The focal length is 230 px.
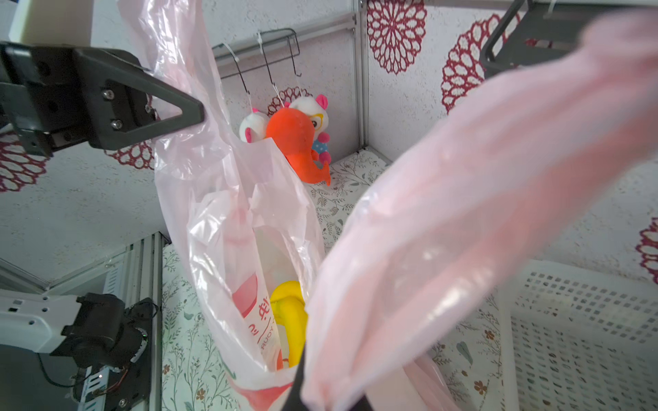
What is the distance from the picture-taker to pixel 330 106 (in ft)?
2.427

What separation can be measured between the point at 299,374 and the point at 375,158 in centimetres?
76.4

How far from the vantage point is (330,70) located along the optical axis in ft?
2.213

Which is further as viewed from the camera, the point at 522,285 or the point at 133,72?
the point at 522,285

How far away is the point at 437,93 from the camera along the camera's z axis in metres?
0.533

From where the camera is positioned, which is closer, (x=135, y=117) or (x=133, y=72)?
(x=133, y=72)

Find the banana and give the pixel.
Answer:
(290, 313)

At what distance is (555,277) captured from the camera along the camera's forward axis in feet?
1.194

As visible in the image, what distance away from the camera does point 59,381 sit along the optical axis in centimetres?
45.3

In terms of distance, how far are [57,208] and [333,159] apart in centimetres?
75.7

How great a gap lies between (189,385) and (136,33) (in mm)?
507

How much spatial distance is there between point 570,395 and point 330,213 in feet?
1.696

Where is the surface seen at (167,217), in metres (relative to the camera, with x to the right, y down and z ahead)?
(-0.137, 0.013, 0.198)

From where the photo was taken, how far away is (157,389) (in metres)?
0.420

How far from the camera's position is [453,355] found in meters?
0.387

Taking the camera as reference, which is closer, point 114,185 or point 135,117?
point 135,117

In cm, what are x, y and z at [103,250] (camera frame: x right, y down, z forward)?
(-63.0, 12.9, 64.8)

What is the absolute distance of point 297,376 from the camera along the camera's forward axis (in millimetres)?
64

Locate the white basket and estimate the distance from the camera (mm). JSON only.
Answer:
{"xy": [569, 337], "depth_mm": 378}
